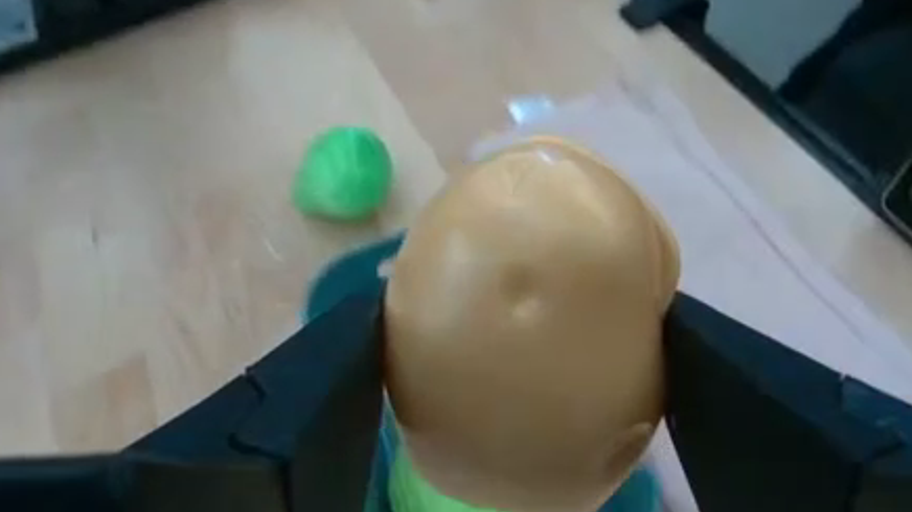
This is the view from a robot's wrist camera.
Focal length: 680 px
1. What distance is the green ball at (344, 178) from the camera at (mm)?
359
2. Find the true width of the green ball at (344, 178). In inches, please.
2.0
